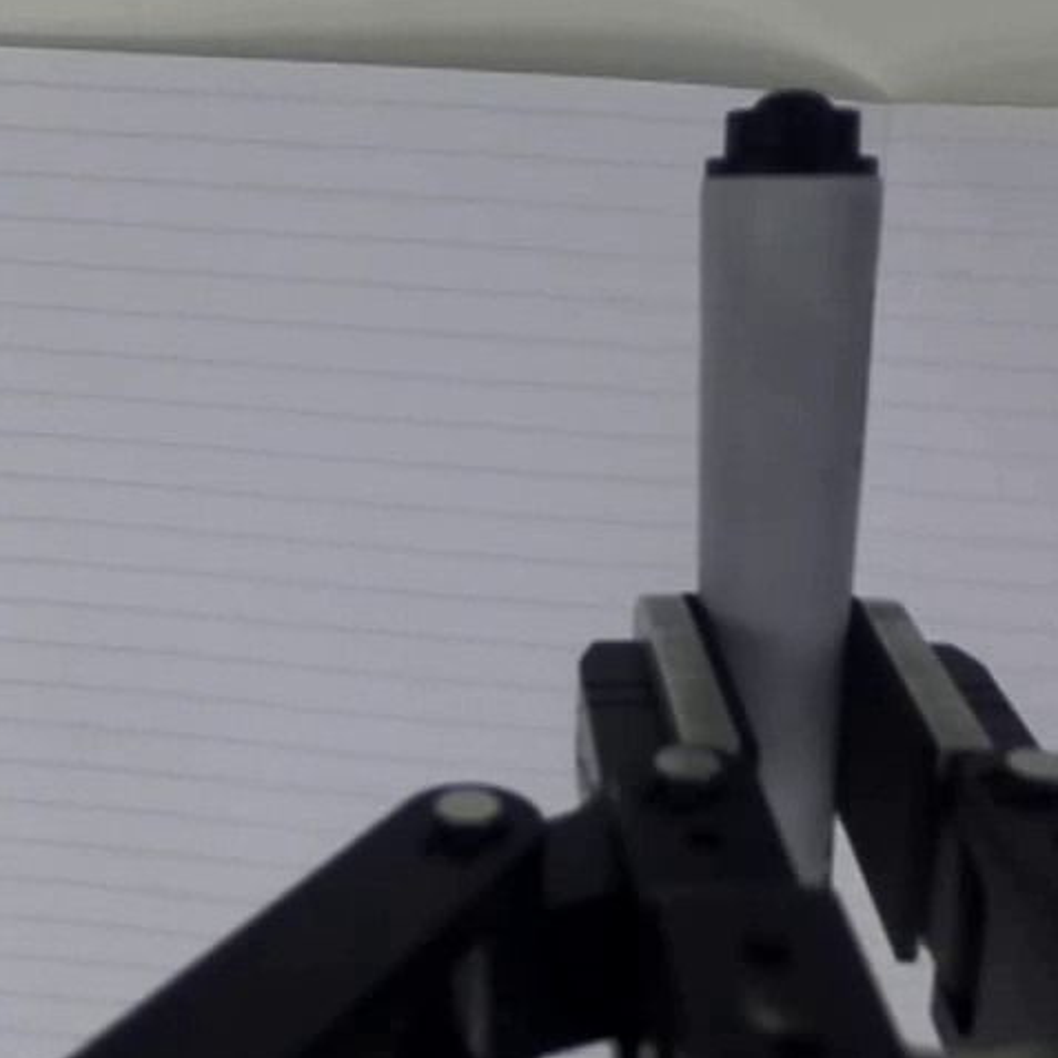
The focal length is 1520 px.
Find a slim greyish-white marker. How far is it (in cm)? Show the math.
Location: (788, 182)
Edge pixels: (698, 482), (860, 490)
Size in pixels = √((860 - 698)² + (490 - 482)²) = 162 px
Actual size ≈ 1.6 cm
Distance from the camera = focal length × actual size / size in pixels = 1520 × 1.6 / 162 = 15.0 cm
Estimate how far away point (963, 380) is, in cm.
28.3
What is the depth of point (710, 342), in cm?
15.3
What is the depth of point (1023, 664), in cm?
29.1
